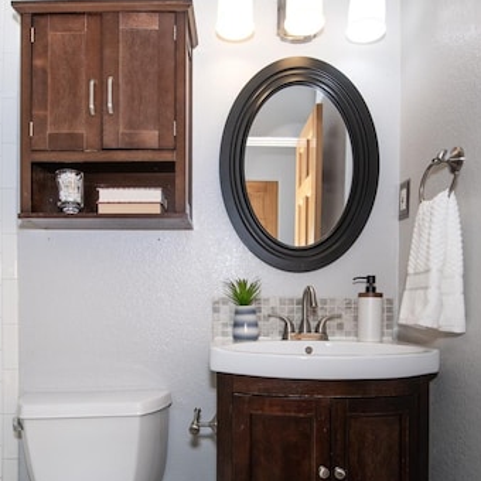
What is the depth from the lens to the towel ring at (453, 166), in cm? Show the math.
Edges: (462, 148), (419, 202)
Real size parallel to the image plane ~ 18.9 cm
Size in the image = sqrt((462 - 419)**2 + (202 - 148)**2) = 69 px
Focal length ~ 570 px
Distance = focal length * real size / size in the image = 570 * 18.9 / 69 = 156.1 cm
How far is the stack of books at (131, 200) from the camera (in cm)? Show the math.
Edges: (96, 201), (166, 201)
Real size parallel to the image plane ~ 22.0 cm
Size in the image = 166 - 96 = 70 px
Distance = focal length * real size / size in the image = 570 * 22.0 / 70 = 179.1 cm
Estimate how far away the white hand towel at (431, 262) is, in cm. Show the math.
Edges: (445, 190), (444, 333)
Real size parallel to the image plane ~ 37.9 cm
Size in the image = sqrt((445 - 444)**2 + (333 - 190)**2) = 143 px
Distance = focal length * real size / size in the image = 570 * 37.9 / 143 = 151.1 cm
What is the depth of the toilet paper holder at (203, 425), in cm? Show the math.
Edges: (189, 424), (217, 424)
Real size parallel to the image plane ~ 9.0 cm
Size in the image = 217 - 189 = 28 px
Distance = focal length * real size / size in the image = 570 * 9.0 / 28 = 183.2 cm
